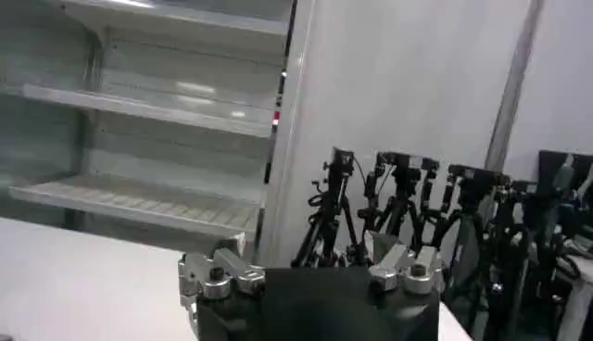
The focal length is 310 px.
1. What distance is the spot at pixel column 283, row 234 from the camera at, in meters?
1.561m
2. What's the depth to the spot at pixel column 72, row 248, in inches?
24.5in
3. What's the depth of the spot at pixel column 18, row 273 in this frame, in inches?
20.2in
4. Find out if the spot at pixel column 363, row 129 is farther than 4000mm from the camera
no
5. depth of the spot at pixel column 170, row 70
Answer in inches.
55.3in
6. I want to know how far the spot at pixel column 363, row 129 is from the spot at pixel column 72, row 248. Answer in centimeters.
127.4cm
